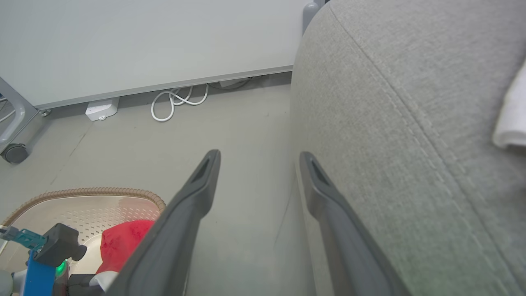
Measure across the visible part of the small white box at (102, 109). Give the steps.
Actual size ≈ 10.5 cm
Endpoints: (85, 113), (117, 107)
Apparent size = √((117 − 85)² + (113 − 107)²) = 33 px
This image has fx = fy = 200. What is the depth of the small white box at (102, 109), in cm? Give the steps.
Depth = focal length × actual size ÷ apparent size = 200 × 10.5 ÷ 33 = 63.6 cm
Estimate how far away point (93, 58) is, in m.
0.550
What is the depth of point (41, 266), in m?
0.189
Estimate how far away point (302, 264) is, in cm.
35.5
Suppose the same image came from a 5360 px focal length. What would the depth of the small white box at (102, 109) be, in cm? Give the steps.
Depth = focal length × actual size ÷ apparent size = 5360 × 10.5 ÷ 33 = 1705.5 cm
